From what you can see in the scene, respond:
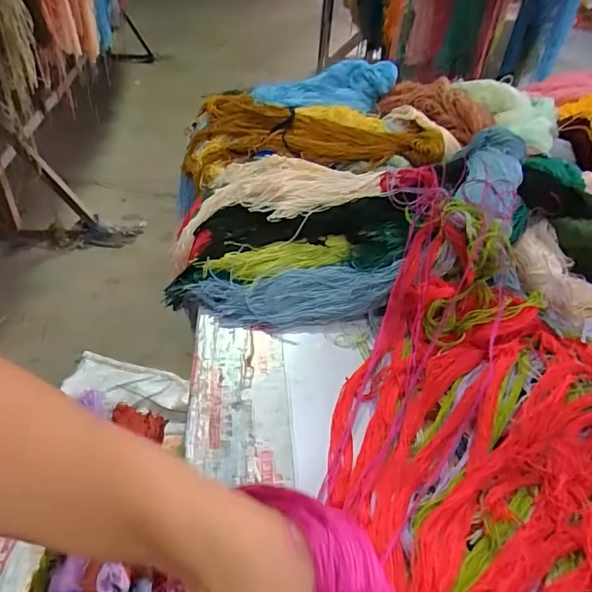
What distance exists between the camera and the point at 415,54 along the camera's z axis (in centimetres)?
155.5

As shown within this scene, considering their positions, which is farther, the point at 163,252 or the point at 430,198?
the point at 163,252

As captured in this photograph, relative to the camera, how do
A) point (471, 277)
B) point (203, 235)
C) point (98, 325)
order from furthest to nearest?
point (98, 325)
point (203, 235)
point (471, 277)

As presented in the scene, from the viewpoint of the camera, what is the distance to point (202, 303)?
49.7 centimetres

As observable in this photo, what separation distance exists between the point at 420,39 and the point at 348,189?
1230 mm

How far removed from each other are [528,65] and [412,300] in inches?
55.48

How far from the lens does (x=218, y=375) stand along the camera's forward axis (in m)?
0.429

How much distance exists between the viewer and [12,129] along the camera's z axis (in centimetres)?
131.1

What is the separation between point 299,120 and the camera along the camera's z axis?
68.1cm

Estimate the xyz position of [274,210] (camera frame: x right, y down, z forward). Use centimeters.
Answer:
(-2.3, -9.4, 53.1)

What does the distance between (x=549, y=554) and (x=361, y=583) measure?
144 mm

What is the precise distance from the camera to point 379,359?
44.9 centimetres

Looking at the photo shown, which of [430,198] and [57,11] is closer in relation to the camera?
[430,198]

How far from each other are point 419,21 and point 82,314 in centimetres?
131.5

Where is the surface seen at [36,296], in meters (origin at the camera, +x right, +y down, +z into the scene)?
(-0.723, 0.001, 1.353)

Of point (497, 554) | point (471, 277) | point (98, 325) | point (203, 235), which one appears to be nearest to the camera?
point (497, 554)

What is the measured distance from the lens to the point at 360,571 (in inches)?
9.20

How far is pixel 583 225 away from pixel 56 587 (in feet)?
2.881

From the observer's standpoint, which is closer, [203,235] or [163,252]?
[203,235]

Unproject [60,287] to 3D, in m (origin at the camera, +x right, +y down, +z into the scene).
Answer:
(-0.644, -0.024, 1.331)

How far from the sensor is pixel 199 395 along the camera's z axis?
415 millimetres

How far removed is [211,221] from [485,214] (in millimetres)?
287

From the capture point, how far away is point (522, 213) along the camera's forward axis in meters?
0.511
